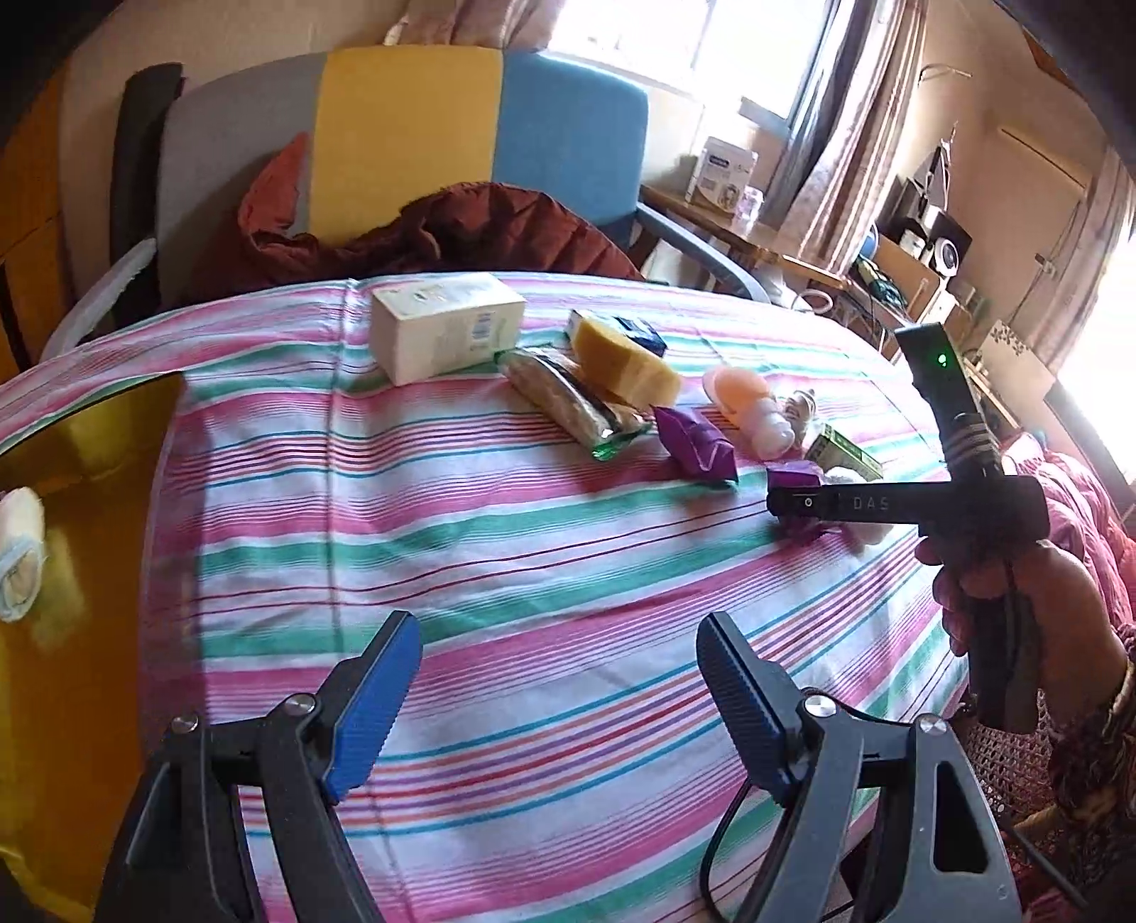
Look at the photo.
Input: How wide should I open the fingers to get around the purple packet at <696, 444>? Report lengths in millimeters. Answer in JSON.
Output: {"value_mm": 33}
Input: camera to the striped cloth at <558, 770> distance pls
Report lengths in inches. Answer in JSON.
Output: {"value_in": 5.6}
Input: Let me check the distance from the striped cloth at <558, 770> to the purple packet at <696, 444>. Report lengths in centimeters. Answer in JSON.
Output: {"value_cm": 18.9}
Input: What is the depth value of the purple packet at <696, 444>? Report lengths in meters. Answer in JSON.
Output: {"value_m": 0.247}
